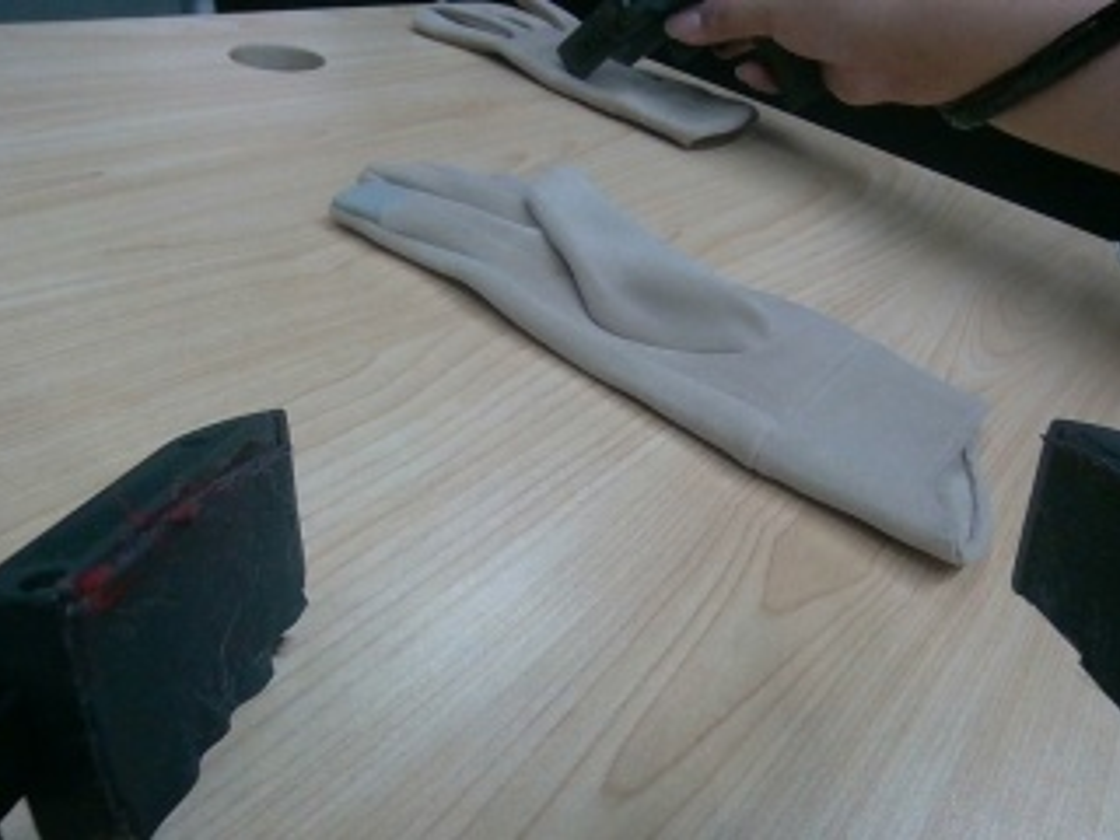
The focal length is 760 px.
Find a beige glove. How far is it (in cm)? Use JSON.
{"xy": [792, 393], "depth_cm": 23.5}
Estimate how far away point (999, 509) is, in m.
0.22
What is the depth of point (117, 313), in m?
0.22
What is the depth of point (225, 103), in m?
0.36
